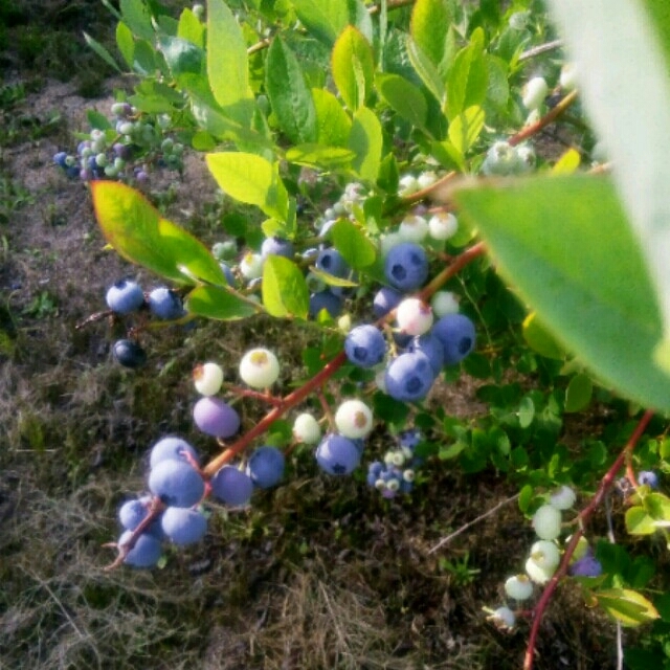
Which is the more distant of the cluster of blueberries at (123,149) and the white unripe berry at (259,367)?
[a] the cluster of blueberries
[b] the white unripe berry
a

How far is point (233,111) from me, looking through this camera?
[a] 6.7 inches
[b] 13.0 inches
b

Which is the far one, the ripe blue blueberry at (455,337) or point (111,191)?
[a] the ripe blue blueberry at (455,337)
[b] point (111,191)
a

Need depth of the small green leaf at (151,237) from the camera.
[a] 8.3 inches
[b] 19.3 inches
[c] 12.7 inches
c

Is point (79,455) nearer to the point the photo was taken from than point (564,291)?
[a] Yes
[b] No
b

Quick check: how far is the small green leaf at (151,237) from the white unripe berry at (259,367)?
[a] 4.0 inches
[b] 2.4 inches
b

